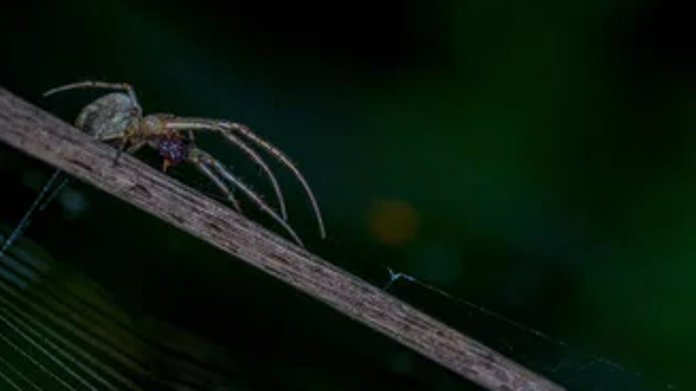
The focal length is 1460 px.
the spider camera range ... 9 centimeters
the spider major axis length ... 2 centimeters
